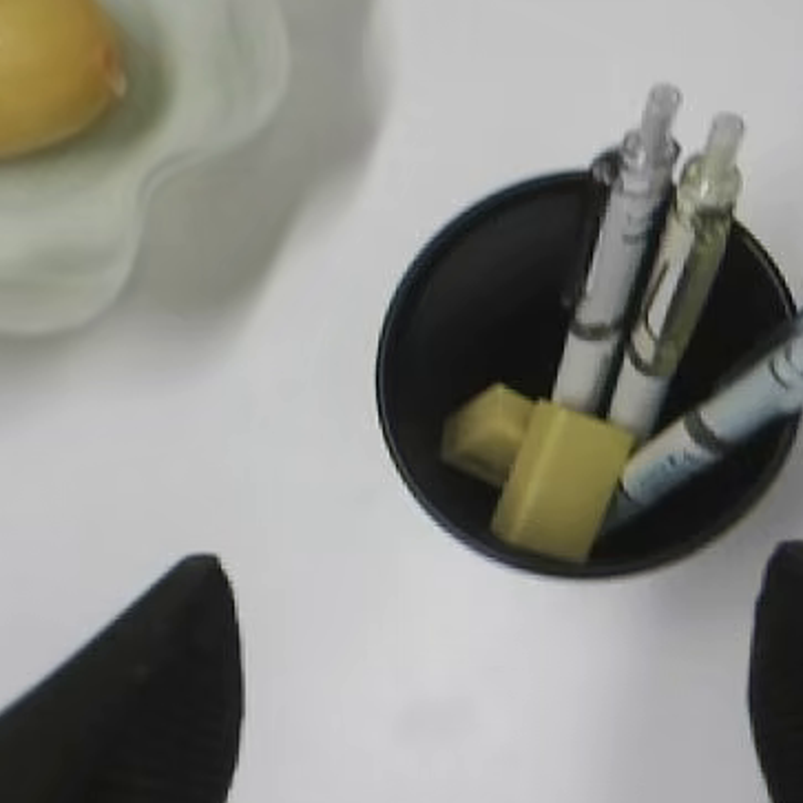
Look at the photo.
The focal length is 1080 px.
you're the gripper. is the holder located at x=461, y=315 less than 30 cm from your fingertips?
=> yes
